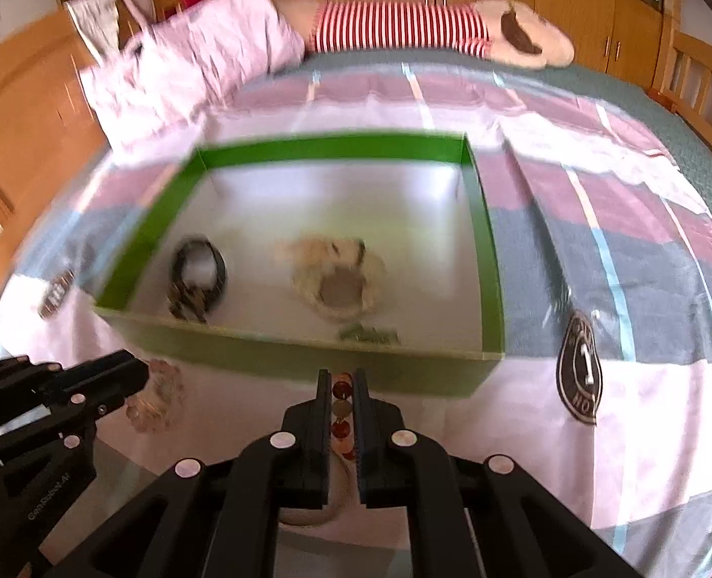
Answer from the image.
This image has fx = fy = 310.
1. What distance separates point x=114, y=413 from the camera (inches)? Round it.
Roughly 8 inches from the viewpoint.
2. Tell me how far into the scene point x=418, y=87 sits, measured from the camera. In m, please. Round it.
I'd say 0.49 meters.
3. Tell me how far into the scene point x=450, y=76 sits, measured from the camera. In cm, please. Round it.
52 centimeters or so.
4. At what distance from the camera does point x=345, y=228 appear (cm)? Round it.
I'd say 29 centimeters.
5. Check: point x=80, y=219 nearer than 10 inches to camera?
no
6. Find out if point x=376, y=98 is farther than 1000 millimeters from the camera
no
